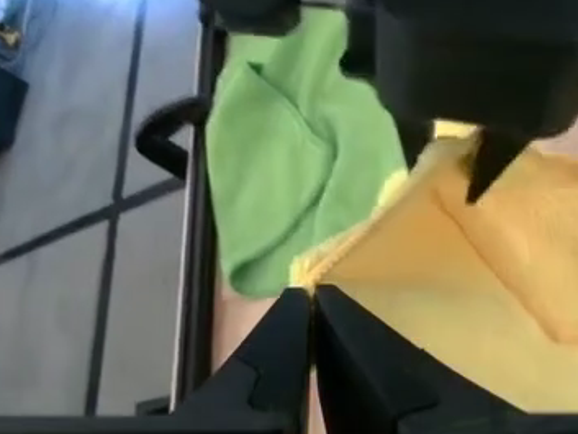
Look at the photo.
[request] What's the z-distance of pixel x=233, y=379 from the camera? No need to be exact.
[reply] It's about 67 mm away.
[request] How far into the scene is pixel x=244, y=110, counting from the camera? No need to be exact.
[reply] I'd say 462 mm.
[request] camera to pixel x=33, y=408 distance pls
No need to be exact.
[reply] Roughly 2011 mm from the viewpoint.
